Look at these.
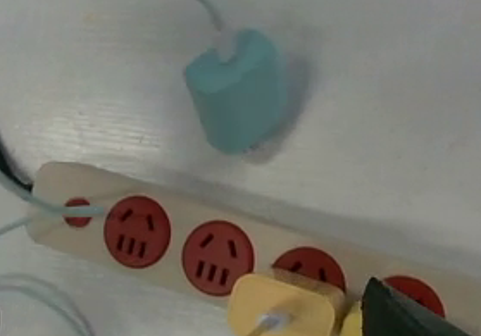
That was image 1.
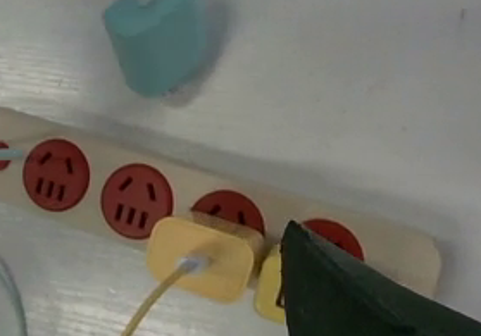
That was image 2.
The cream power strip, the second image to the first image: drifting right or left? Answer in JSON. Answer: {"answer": "right"}
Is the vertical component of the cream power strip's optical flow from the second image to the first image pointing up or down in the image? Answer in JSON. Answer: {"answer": "down"}
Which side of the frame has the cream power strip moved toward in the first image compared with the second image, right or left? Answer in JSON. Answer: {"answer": "right"}
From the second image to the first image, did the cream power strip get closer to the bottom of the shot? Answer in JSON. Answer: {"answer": "yes"}
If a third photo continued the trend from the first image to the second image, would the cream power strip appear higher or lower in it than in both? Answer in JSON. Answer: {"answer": "higher"}
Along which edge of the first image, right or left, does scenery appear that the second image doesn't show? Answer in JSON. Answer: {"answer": "left"}
